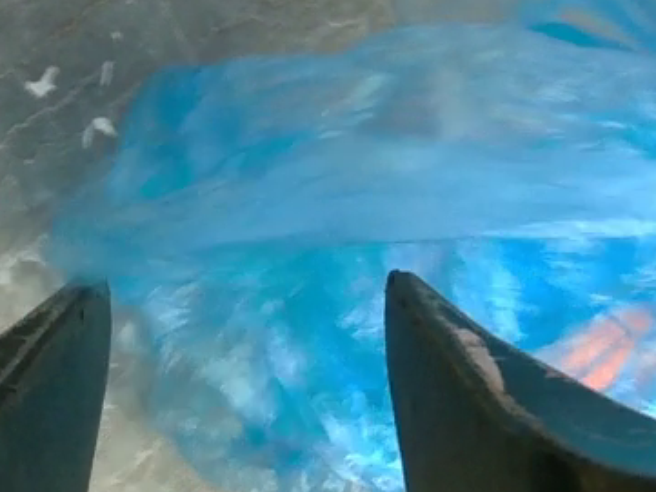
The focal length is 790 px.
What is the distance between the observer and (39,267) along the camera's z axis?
246mm

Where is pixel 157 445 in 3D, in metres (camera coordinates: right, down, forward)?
(-0.063, 0.073, 0.289)

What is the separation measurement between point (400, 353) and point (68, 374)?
5.4cm

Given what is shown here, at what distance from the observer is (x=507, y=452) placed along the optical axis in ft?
0.262

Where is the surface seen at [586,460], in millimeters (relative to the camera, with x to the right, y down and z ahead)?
(20, 17, 65)

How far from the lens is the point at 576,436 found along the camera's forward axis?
7.8cm

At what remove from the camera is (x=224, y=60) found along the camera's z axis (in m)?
0.281

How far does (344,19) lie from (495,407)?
25.6 centimetres

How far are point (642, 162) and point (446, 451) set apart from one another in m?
0.072

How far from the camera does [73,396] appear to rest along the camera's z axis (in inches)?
4.53

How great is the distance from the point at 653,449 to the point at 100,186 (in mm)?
213

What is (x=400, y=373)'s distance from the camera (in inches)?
5.26

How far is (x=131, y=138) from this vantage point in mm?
261

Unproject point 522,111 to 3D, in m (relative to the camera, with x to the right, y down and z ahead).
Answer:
(0.036, -0.026, 0.151)

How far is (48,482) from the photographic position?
10.2cm

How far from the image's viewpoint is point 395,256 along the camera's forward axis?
0.156 metres
